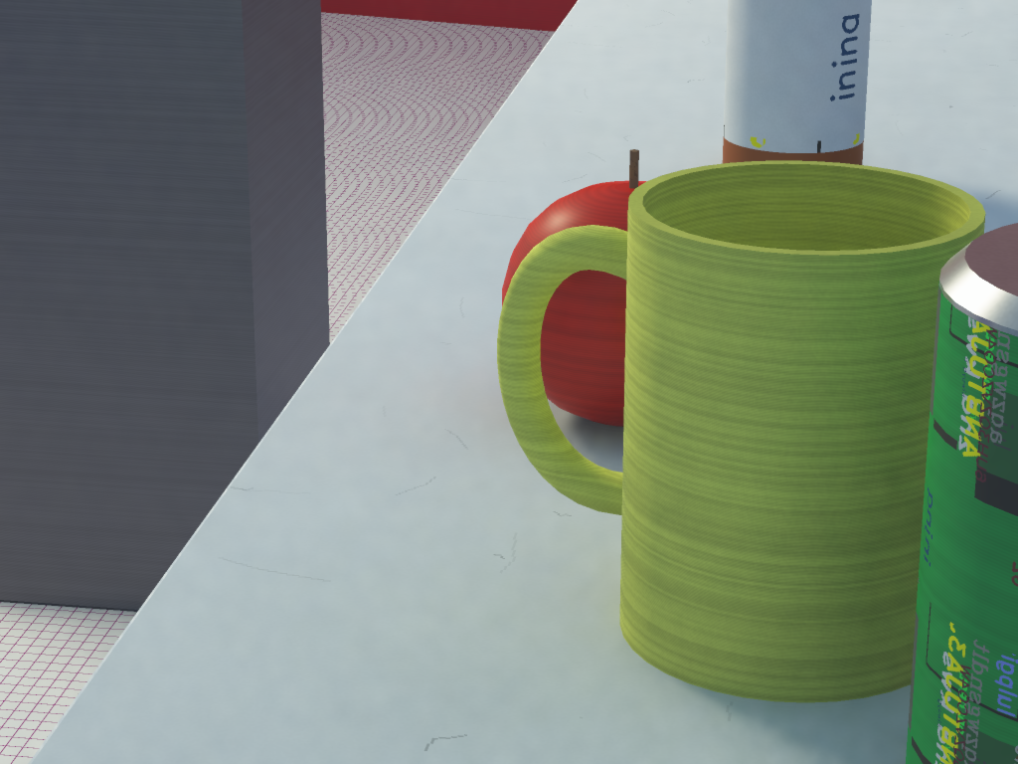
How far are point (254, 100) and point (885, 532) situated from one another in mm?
1414

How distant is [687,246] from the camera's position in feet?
1.470

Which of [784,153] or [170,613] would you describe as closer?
[170,613]

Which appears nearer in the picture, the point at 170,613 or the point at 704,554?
the point at 704,554

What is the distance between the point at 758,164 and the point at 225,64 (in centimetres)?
132.9

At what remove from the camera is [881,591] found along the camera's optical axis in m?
0.465

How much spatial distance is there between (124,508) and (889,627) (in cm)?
152.1

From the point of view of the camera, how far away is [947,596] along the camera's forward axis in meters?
0.392

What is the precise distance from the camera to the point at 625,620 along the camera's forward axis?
19.51 inches

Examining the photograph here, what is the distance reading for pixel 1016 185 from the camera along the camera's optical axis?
863 millimetres

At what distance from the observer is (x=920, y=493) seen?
1.516ft

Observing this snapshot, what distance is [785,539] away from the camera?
18.02 inches

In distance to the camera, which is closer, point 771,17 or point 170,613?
point 170,613

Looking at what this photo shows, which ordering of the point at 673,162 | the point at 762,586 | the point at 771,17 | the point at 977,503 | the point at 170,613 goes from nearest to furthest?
the point at 977,503 < the point at 762,586 < the point at 170,613 < the point at 771,17 < the point at 673,162

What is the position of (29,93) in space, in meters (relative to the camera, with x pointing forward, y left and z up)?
(1.820, 0.386, 0.232)

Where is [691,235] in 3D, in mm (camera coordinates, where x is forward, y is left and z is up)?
(450, -36, 29)

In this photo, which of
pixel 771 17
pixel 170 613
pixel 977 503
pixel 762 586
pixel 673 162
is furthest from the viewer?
pixel 673 162

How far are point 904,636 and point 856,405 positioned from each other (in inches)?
2.19

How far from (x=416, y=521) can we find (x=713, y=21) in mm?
665

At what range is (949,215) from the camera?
48.3 cm

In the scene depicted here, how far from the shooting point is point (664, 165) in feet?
2.921

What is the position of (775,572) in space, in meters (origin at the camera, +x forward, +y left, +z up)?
(0.460, -0.054, -0.039)
